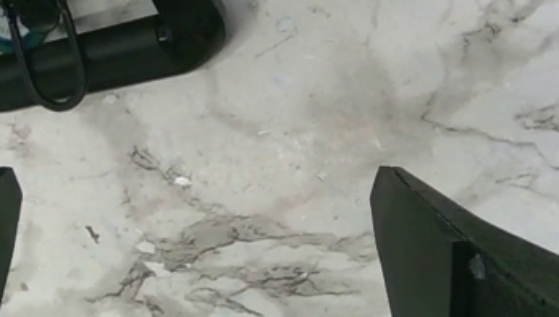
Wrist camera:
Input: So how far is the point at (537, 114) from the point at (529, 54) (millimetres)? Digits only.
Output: 21
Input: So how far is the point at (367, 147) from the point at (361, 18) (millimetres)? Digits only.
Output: 49
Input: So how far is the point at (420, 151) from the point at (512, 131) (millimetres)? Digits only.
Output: 32
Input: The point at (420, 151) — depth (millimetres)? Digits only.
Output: 261
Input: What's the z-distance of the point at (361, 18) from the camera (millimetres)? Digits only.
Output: 250
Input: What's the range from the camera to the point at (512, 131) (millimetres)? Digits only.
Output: 250
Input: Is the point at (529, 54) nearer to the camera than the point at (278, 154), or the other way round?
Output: point at (529, 54)
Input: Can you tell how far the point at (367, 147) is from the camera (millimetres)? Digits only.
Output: 266
